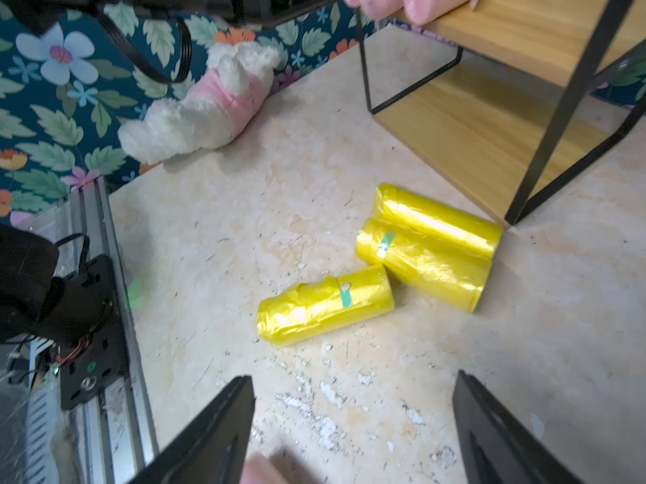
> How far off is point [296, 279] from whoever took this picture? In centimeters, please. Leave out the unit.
35.0
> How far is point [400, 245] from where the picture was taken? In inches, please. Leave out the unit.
11.0
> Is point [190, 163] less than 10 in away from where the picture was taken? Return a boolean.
False
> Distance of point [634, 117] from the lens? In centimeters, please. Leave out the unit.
29.5
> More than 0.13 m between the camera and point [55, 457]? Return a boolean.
True
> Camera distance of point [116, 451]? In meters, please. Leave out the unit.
0.306
